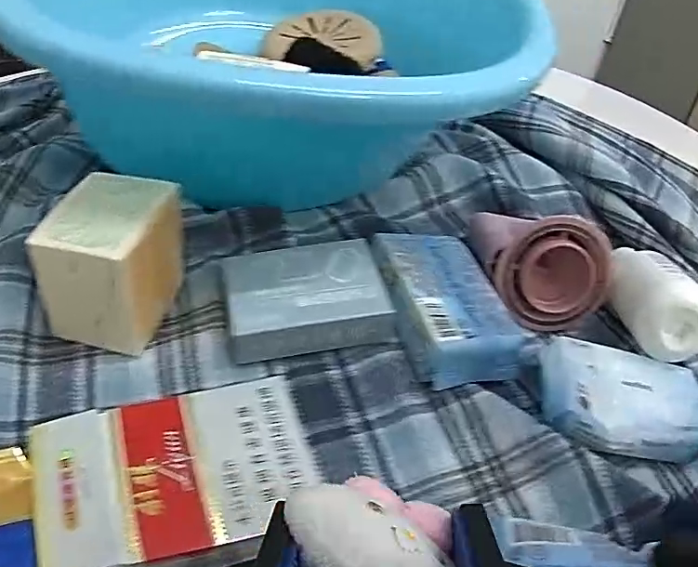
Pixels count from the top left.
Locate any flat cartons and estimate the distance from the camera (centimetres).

(157, 480), 15.8 cm

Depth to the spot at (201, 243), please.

Seen from the camera, the spot at (201, 243) lies at a depth of 26.2 cm.

